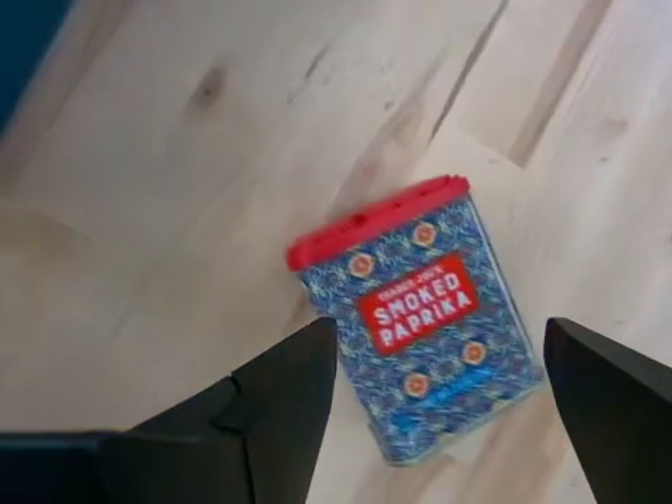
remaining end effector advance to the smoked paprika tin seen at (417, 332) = 1.4 inches
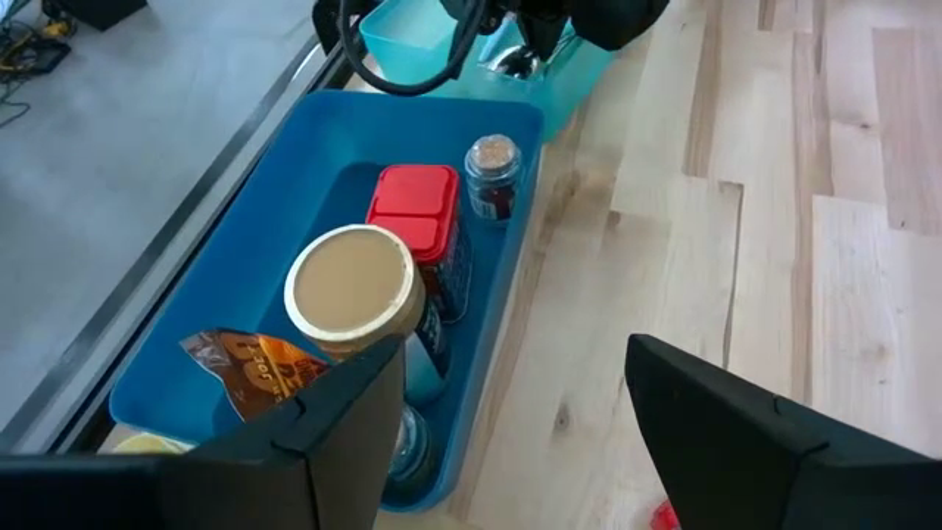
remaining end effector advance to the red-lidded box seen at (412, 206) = 6.4 inches
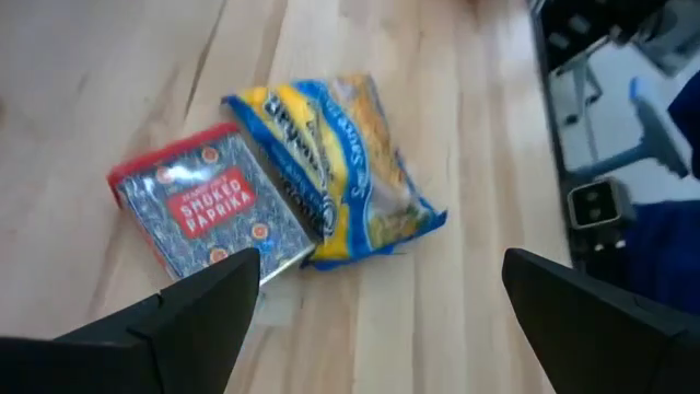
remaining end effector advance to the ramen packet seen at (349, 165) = 4.8 inches
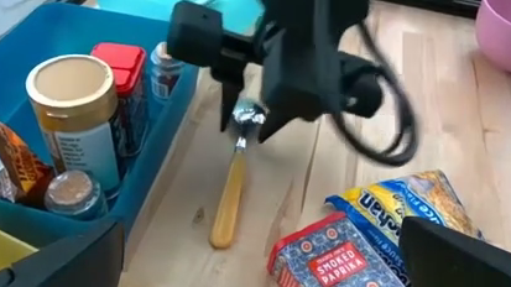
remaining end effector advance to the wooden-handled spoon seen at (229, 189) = 9.2 inches
